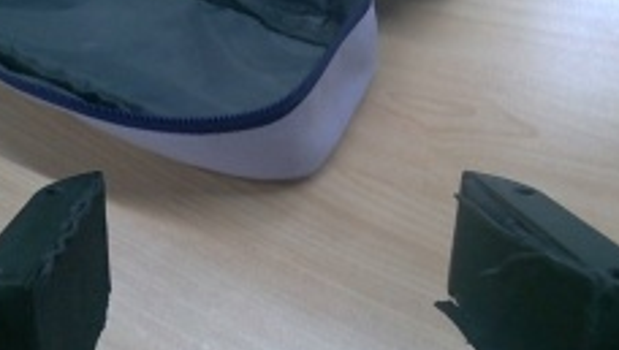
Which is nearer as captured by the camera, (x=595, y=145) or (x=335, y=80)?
(x=335, y=80)

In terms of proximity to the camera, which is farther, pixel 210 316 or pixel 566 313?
pixel 210 316

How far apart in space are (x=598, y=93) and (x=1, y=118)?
263 millimetres

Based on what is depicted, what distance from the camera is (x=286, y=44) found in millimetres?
275

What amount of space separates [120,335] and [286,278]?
61 mm

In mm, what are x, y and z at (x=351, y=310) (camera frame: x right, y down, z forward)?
(14, 46, 204)

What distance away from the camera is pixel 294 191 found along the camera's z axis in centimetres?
23.4

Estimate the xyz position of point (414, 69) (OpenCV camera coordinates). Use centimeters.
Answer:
(4.6, -4.8, 27.6)

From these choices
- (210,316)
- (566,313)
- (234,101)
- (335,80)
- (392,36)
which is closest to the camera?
(566,313)

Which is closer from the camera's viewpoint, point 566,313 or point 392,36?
point 566,313

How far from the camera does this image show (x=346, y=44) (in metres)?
0.227

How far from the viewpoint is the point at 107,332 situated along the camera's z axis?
0.196m

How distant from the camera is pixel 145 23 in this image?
0.932ft

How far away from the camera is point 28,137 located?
249mm

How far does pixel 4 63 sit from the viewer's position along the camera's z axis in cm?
25.1

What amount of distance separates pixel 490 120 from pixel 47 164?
0.187m

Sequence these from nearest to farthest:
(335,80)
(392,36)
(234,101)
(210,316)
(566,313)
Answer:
1. (566,313)
2. (210,316)
3. (335,80)
4. (234,101)
5. (392,36)

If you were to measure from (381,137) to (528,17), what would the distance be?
10.7 centimetres

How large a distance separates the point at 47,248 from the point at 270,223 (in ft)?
0.507

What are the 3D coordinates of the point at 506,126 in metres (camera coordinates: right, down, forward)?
(0.080, -0.020, 0.256)

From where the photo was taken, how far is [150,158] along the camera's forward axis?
9.54 inches

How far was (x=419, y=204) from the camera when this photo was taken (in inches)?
9.11

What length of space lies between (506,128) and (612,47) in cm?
7.4
